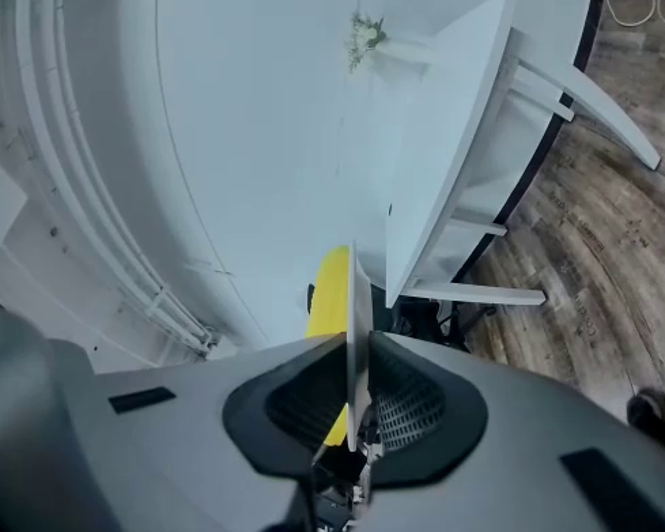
Which has the lower depth value, pixel 192,177 or pixel 518,114?

Should be pixel 518,114.

Quick one: depth of pixel 488,120?

It's about 0.250 metres away.

For this image, is the camera closer to pixel 442,187 or not, when compared with pixel 380,151?

yes

From the camera, how far is pixel 344,231?

Somewhere near 1.378 metres.

5 metres — is pixel 259,298 closer than that to the camera?

yes

What distance separates pixel 259,298 from pixel 380,151?

Around 2.103 metres.

